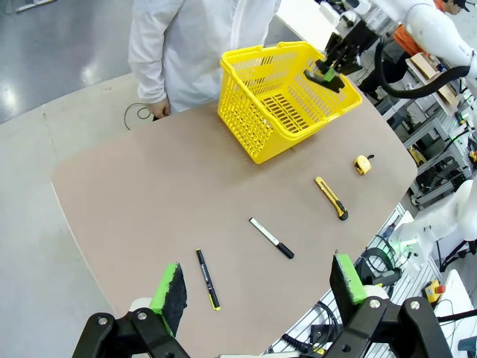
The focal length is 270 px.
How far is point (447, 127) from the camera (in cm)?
166.7
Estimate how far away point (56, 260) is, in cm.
115.1
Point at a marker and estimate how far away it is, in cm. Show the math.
Pixel: (280, 246)
Edge pixels: (249, 219), (293, 257)
Size in pixels = √((293 − 249)² + (257 − 219)²) = 58 px
Physical size ≈ 13.9 cm
Distance from the camera = focal length × physical size / size in pixels = 270 × 13.9 / 58 = 64.7 cm
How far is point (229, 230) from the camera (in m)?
0.595
